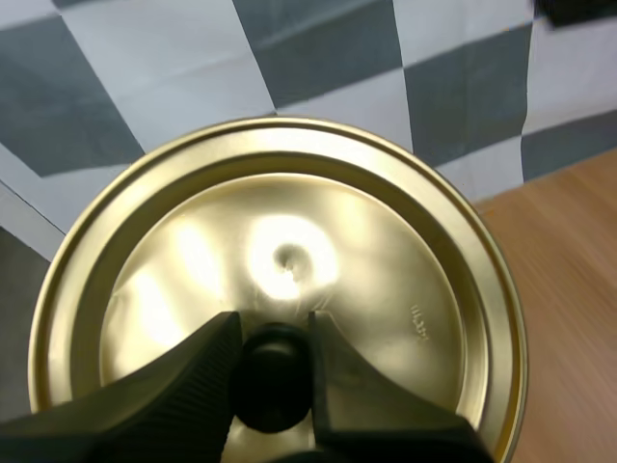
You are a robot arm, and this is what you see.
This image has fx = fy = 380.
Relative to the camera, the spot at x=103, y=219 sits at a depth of 15 cm.
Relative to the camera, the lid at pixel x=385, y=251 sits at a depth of 16 cm.
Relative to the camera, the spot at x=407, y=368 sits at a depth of 15 cm.
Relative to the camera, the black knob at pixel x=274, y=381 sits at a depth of 12 cm.
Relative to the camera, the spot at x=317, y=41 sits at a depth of 45 cm.
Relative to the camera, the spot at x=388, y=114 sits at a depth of 51 cm.
